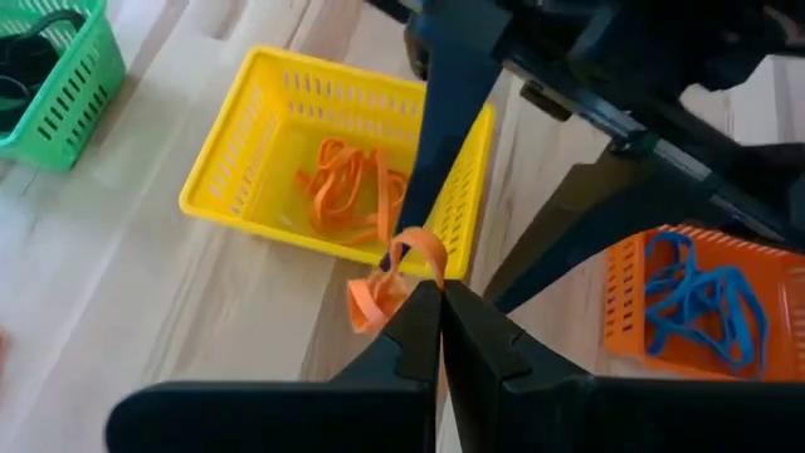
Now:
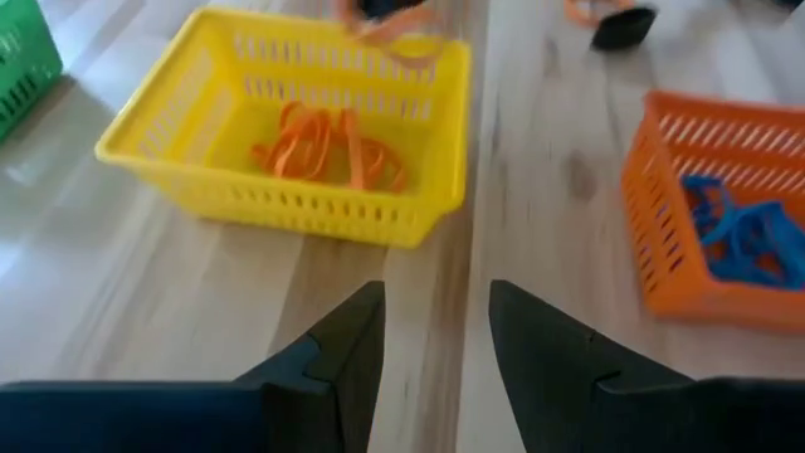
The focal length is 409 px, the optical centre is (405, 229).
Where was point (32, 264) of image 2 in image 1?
[123, 263]
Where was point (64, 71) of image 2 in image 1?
[128, 71]
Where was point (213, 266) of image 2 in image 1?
[263, 277]
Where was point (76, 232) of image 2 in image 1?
[153, 237]
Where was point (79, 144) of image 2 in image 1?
[148, 151]
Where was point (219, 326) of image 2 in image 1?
[269, 329]
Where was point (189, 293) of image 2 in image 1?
[245, 299]
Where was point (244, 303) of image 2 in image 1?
[288, 312]
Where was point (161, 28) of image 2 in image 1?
[210, 24]
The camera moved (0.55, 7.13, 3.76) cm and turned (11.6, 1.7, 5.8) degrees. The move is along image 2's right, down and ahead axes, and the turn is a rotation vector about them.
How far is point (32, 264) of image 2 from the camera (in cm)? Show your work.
Match in image 1: (123, 263)
Lens distortion: small
With the camera's turn undone = (123, 263) rotated by (-11.6, -1.7, -5.8) degrees = (101, 382)
Parallax in y = 382 - 264 = 118 px
Pixels from centre = 382 - 229 = 153 px
Depth = (focal length * move down - pixels from centre * move ahead) / parallax = (409 * 7.13 - 153 * 3.76) / 118 = (2916.17 - 575.28) / 118 = 2340.89 / 118 = 19.8 cm
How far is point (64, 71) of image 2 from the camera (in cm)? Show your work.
Match in image 1: (128, 71)
Lens distortion: small
With the camera's turn undone = (128, 71) rotated by (-11.6, -1.7, -5.8) degrees = (114, 186)
Parallax in y = 186 - 71 = 115 px
Pixels from centre = 186 - 229 = -43 px
Depth = (focal length * move down - pixels from centre * move ahead) / parallax = (409 * 7.13 - (-43) * 3.76) / 115 = (2916.17 - (-161.68)) / 115 = 3077.85 / 115 = 26.8 cm
